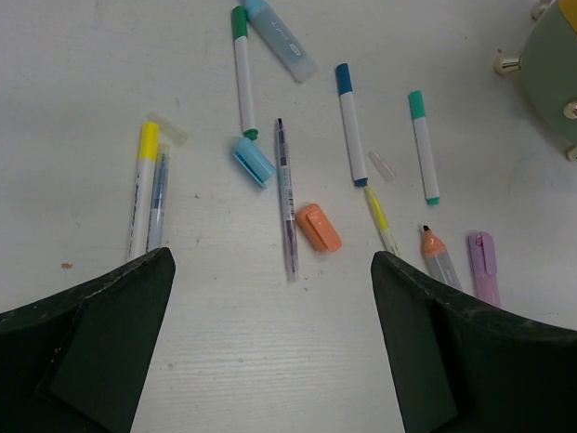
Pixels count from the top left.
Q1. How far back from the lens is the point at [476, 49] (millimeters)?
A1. I'd say 443 mm.

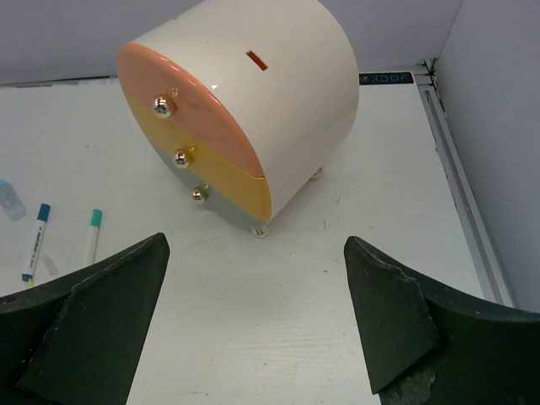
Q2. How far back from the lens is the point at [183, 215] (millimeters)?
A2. I'd say 494 mm.

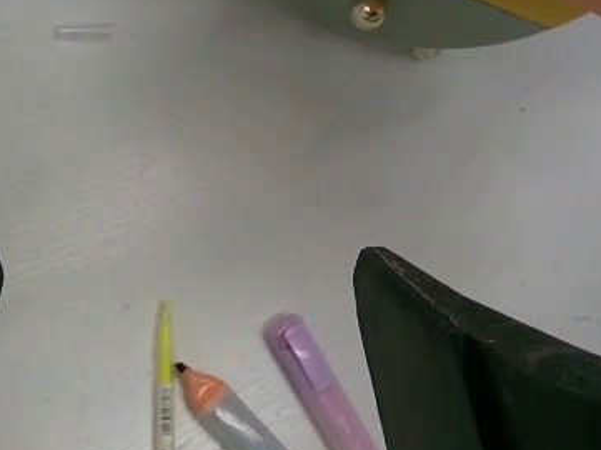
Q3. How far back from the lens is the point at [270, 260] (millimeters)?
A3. I'd say 409 mm.

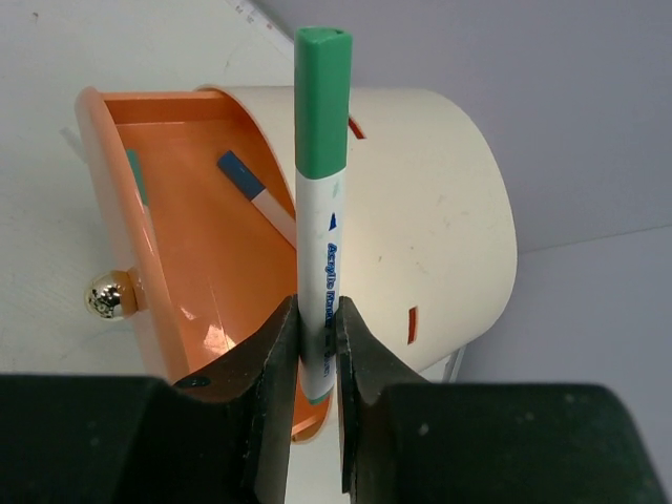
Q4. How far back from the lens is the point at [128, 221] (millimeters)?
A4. I'd say 156 mm.

